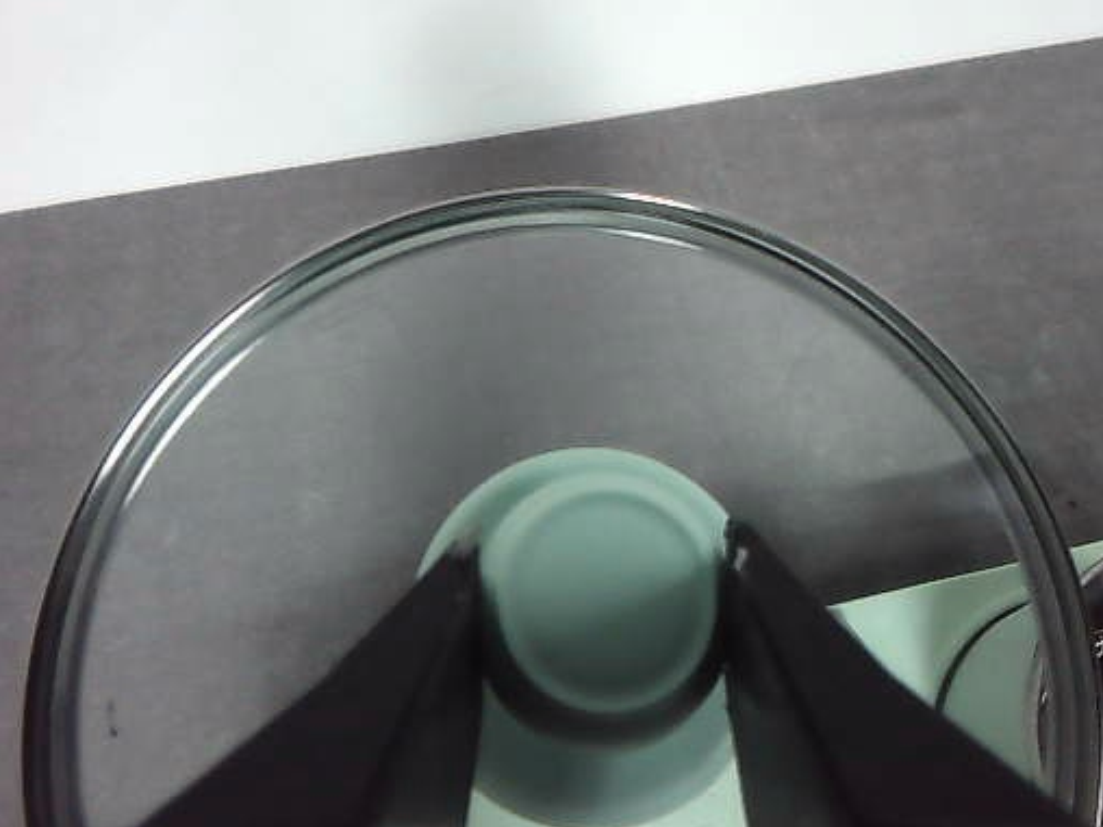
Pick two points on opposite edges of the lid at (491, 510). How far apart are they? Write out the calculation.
Actual span ≈ 15.0 cm
Opposite edges: (77, 520), (1040, 498)
Apparent span = √((1040 - 77)² + (520 - 498)²) = 963 px
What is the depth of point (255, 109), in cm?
52.7
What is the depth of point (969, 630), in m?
0.41
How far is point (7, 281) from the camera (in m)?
0.53
